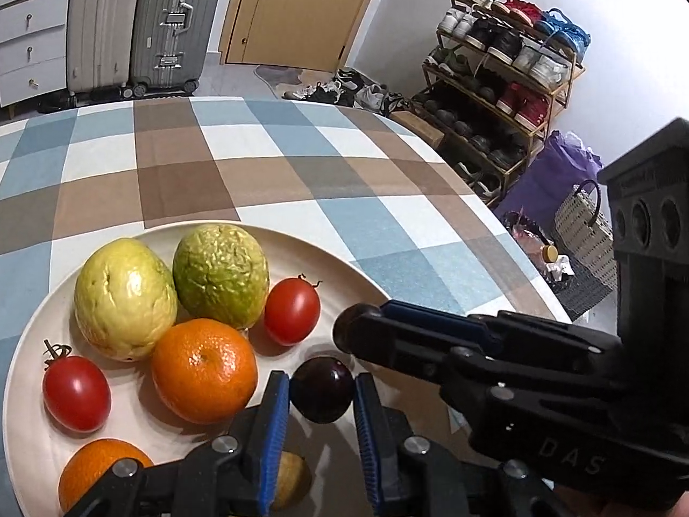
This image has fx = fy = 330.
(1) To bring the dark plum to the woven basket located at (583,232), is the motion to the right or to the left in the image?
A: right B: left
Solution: A
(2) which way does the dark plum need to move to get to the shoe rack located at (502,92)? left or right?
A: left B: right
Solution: B
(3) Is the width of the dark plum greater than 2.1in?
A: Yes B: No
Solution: B
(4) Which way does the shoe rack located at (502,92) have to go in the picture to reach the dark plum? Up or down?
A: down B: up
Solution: A
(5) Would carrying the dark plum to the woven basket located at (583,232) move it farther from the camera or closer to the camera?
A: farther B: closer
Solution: A
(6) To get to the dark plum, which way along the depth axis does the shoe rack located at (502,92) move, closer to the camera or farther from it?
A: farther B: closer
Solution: B
